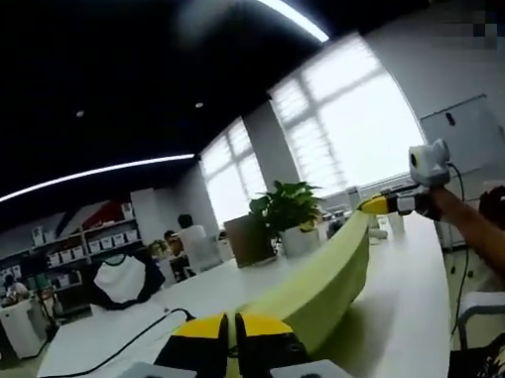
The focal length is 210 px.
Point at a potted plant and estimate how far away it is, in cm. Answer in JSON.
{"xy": [290, 212], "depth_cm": 96.4}
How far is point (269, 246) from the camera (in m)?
1.100
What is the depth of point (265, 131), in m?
2.938
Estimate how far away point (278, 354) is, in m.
0.066
